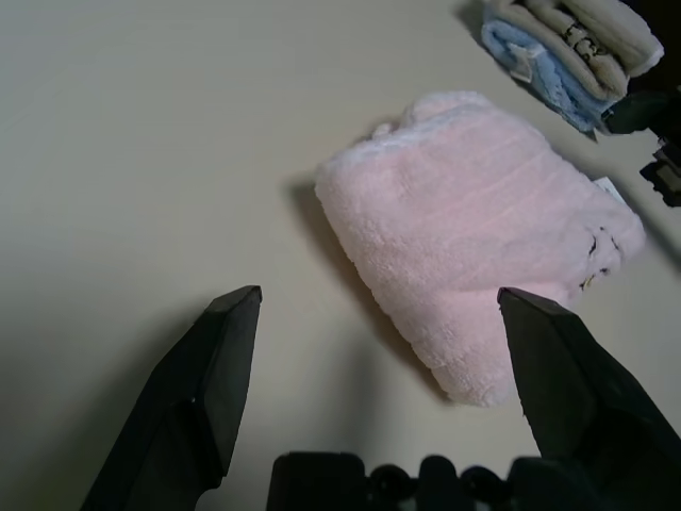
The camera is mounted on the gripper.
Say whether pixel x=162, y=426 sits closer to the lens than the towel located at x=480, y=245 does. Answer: Yes.
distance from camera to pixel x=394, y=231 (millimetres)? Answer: 162 millimetres.
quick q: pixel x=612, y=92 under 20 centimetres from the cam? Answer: No.
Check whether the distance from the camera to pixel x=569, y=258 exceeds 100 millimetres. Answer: Yes.
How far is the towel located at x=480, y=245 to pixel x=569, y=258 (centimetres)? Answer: 5.0 centimetres.
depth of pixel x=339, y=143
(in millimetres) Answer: 218 millimetres.
